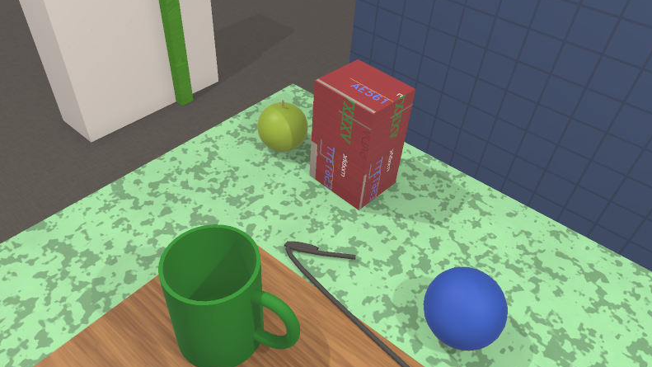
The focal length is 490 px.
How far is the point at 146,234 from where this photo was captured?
0.48 metres

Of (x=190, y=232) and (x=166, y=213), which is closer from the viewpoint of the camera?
(x=190, y=232)

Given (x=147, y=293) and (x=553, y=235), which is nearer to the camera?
(x=147, y=293)

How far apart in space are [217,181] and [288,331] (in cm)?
24.0

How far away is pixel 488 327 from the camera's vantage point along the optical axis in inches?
14.57

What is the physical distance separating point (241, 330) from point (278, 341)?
3.1cm

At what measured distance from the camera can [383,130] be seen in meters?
0.47

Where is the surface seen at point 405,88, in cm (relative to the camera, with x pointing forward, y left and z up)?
(46.9, -7.7, 9.2)

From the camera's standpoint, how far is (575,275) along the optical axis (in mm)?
476

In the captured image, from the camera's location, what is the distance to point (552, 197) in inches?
27.17

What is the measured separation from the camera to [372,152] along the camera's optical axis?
0.47 meters

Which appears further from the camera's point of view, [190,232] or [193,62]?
[193,62]

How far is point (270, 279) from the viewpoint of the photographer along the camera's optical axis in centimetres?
44.8

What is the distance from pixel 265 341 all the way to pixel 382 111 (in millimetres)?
222

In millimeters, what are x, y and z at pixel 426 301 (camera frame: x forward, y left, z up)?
(397, -82, -96)

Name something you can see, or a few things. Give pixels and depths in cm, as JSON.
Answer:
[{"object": "mug", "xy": [215, 276], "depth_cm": 41.0}, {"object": "ball", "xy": [465, 308], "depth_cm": 37.0}, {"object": "box", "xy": [358, 131], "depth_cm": 46.0}]

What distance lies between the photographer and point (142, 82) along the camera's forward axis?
5.219 feet

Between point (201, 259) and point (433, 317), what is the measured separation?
190mm
